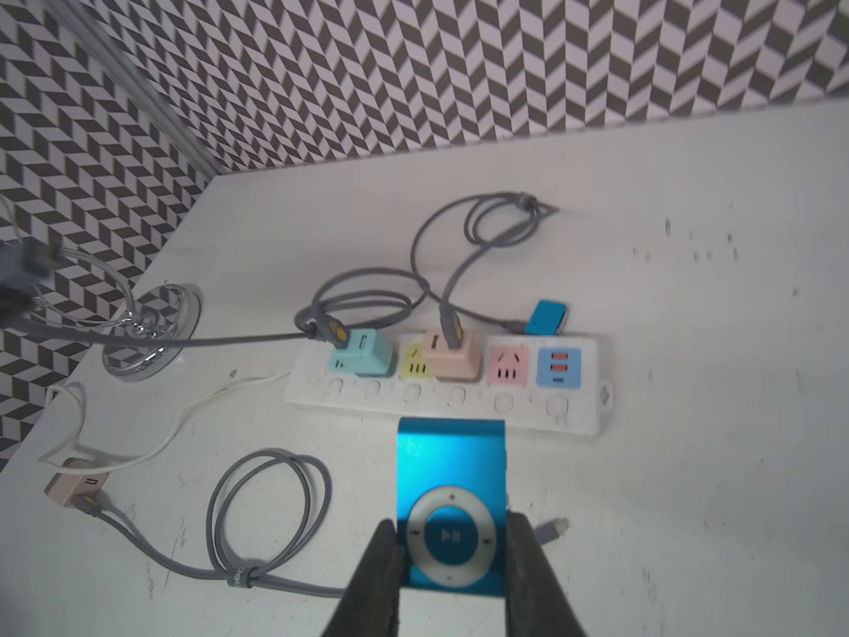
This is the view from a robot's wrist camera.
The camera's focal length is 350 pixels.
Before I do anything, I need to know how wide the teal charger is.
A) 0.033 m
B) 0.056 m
B
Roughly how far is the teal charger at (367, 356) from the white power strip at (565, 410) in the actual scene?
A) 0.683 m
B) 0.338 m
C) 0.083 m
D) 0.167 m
D
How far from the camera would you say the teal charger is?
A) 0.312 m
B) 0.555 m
A
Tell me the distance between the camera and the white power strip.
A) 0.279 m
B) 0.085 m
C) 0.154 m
A
